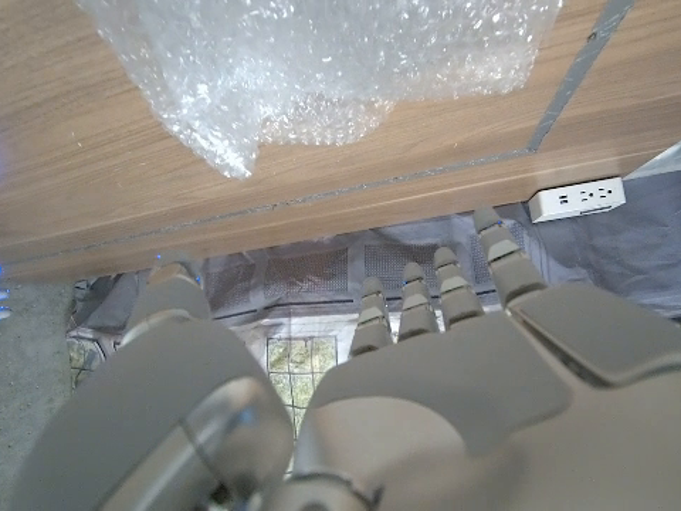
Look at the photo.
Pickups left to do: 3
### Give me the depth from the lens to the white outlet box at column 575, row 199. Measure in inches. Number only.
21.1

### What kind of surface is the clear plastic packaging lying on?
It is lying on a brown wood-grain tabletop.

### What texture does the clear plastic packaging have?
Bumpy, with small bubbles

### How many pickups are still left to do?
There are 3 pickups left to do.

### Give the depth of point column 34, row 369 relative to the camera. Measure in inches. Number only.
36.1

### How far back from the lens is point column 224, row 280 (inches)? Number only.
32.5

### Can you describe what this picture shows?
A grey robotic hand reaches toward the edge of a wood-grain table with bubble wrap on top, with a white power outlet block at the edge and grey fabric below.

